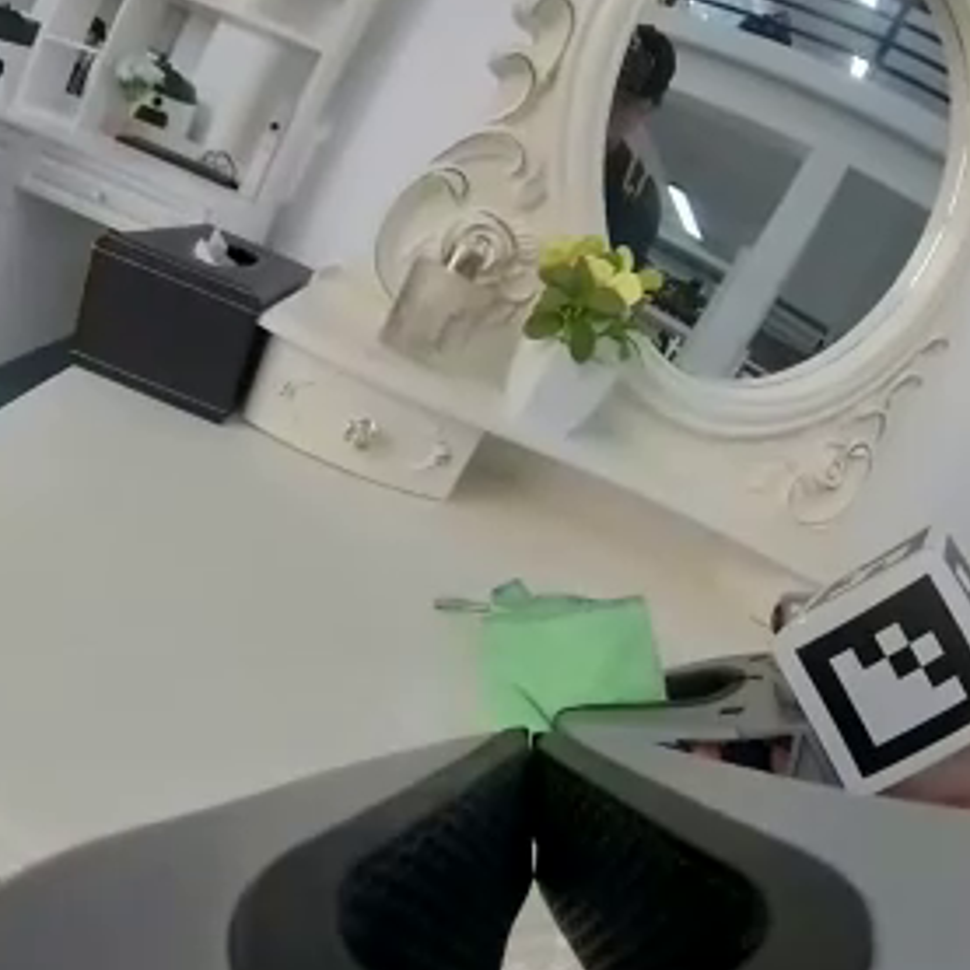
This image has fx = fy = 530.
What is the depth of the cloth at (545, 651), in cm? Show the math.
Real size: about 9.4 cm
Edge pixels: (480, 668), (653, 624)
Size in pixels = sqrt((653 - 480)^2 + (668 - 624)^2) = 179 px
Depth = focal length * real size / size in pixels = 530 * 9.4 / 179 = 27.8 cm
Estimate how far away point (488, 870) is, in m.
0.085
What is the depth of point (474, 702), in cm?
26.5
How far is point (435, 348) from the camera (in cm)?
39.4
